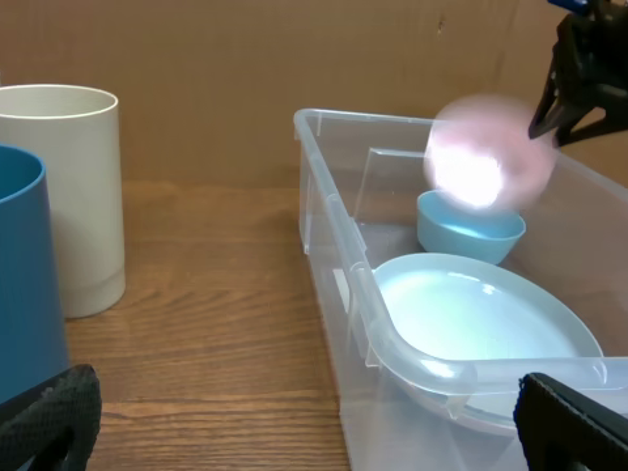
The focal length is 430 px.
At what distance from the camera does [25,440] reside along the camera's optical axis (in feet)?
0.231

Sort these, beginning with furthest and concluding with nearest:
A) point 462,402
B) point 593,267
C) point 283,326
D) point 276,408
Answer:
point 593,267, point 283,326, point 276,408, point 462,402

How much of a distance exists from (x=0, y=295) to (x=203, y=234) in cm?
29.2

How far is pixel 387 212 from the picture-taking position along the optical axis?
537 millimetres

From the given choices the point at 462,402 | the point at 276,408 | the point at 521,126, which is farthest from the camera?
the point at 521,126

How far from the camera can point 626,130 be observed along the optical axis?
352 millimetres

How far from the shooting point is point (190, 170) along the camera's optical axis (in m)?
0.595

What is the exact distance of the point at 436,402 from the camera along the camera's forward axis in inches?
6.35

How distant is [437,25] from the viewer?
21.56 inches

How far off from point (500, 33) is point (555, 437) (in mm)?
609

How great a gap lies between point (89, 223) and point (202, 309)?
0.118 m

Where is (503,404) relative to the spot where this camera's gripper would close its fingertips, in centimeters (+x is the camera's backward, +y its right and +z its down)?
(-6.9, 7.5, 3.2)

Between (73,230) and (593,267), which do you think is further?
(593,267)

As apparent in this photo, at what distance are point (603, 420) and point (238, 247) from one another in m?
0.416

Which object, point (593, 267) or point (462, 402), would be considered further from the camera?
point (593, 267)

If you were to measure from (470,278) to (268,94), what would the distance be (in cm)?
34.2

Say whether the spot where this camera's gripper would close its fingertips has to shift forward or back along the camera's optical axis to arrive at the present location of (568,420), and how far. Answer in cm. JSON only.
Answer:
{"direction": "back", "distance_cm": 1.9}

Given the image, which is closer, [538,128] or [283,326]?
[283,326]

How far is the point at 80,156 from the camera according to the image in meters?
0.279

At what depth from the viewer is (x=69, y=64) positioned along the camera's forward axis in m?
0.505

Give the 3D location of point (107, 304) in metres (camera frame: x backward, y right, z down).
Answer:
(-0.356, -0.174, 0.058)

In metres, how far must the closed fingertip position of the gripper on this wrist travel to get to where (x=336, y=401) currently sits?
0.224

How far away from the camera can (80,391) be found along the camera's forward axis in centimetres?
8.7

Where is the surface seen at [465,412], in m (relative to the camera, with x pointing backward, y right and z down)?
(-0.165, 0.059, 0.069)

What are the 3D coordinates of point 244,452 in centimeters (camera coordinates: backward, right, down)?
(-26.1, -4.3, 13.4)

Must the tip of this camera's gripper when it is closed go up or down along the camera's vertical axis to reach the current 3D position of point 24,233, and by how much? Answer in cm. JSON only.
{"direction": "up", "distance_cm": 3.5}

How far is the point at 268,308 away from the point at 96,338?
0.463 ft
